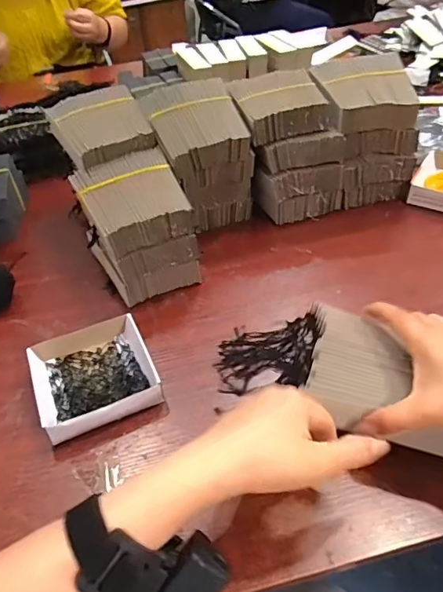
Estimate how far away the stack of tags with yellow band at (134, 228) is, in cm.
50.5
